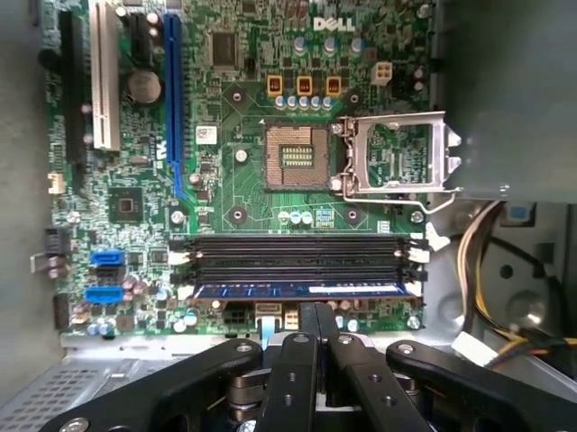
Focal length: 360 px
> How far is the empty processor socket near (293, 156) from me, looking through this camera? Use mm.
229
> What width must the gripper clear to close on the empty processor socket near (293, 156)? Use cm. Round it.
4
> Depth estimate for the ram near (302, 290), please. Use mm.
220
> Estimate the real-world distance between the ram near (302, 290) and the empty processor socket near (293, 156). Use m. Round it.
0.08
